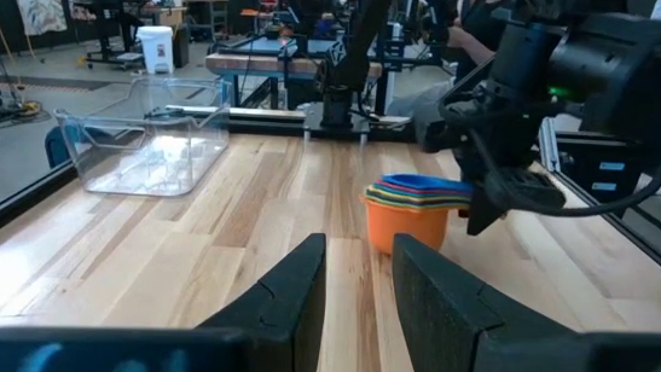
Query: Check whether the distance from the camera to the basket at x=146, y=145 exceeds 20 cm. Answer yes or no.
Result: yes
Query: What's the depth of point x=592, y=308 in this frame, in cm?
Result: approximately 35.7 cm
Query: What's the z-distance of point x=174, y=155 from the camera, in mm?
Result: approximately 496 mm
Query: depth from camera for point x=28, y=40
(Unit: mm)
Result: approximately 3819 mm
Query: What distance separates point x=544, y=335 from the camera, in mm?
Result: approximately 56 mm
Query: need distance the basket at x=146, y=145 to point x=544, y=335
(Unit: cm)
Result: approximately 50.8 cm
